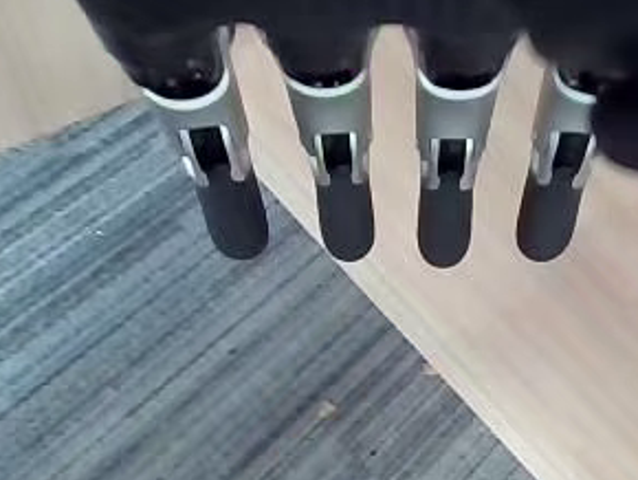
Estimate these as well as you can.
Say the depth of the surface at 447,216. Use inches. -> 6.4 inches
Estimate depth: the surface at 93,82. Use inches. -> 21.7 inches
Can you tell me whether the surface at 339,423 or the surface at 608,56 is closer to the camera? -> the surface at 608,56
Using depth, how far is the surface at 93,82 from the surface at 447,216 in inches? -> 17.6 inches
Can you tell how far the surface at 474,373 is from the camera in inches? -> 22.1 inches
